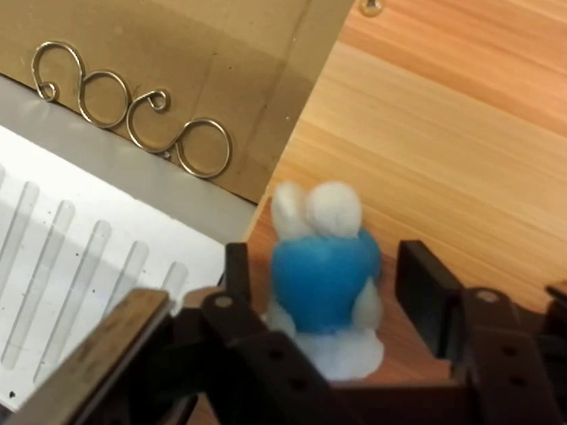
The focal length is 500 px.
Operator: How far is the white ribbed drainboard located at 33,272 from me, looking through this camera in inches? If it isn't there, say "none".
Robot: 8 inches
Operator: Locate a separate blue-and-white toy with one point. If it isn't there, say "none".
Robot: 324,283
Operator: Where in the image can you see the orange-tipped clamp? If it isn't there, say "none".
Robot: none
